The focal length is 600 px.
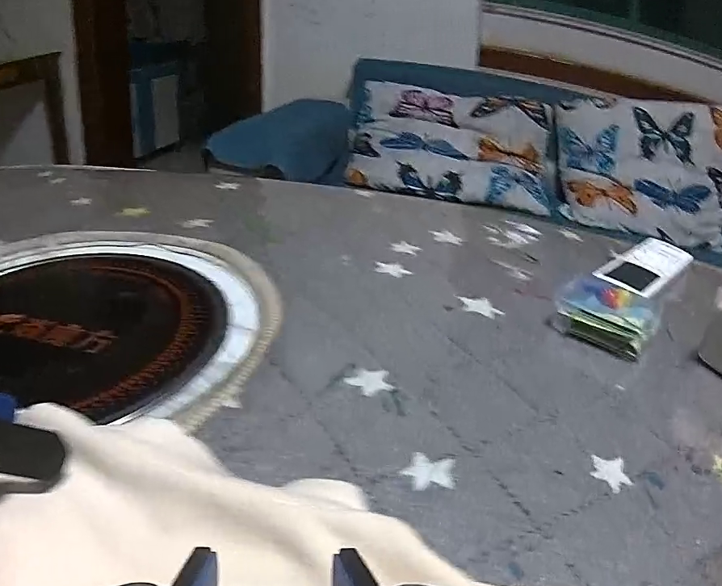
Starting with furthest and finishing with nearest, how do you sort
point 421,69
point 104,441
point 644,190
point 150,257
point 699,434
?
point 421,69 > point 644,190 > point 150,257 > point 699,434 > point 104,441

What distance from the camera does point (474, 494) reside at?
232 millimetres

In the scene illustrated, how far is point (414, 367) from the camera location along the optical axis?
314 mm

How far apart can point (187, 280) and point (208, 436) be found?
173 millimetres

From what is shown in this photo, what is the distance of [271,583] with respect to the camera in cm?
16.5

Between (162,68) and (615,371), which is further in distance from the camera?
(162,68)

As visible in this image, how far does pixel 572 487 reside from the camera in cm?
24.0

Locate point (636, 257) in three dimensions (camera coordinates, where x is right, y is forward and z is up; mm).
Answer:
(236, 477, 40)

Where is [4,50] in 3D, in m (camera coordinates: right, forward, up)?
(-1.565, 2.284, 1.226)

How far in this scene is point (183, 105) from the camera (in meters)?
3.564

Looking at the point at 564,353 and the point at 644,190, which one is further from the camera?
the point at 644,190

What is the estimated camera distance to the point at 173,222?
19.50 inches

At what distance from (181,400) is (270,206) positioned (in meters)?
0.298

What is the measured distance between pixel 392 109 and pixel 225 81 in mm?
2087

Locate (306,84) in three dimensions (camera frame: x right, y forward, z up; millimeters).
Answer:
(-179, 2155, 788)

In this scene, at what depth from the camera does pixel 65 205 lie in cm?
54.6

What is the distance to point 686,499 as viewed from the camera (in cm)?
23.7

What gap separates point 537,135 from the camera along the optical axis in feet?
5.967

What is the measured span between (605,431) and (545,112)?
68.80 inches

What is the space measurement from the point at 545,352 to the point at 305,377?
0.474 feet

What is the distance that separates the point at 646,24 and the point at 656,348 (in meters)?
2.640

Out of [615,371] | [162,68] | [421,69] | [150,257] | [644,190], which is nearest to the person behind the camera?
[615,371]

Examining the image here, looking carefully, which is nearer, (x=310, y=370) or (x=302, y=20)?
(x=310, y=370)
